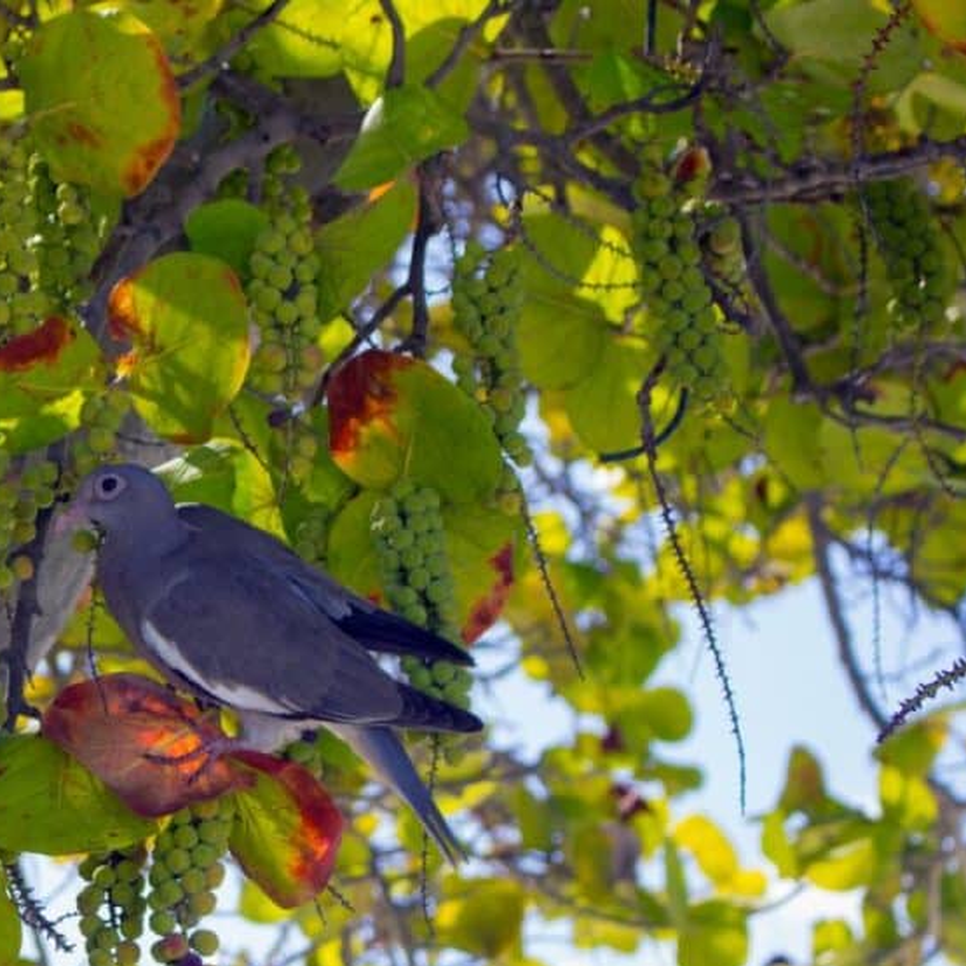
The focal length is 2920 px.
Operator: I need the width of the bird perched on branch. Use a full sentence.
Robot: The width of the bird perched on branch is 0.10 m.
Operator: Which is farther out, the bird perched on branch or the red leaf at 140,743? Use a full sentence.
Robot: Between the bird perched on branch and the red leaf at 140,743, the object deeper in the scene is the bird perched on branch.
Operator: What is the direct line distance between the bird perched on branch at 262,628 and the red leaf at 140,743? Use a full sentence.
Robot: The distance of the bird perched on branch at 262,628 from the red leaf at 140,743 is about 0.26 m.
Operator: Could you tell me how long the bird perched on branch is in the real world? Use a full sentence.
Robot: Measured end to end, the bird perched on branch is approximately 0.31 m.
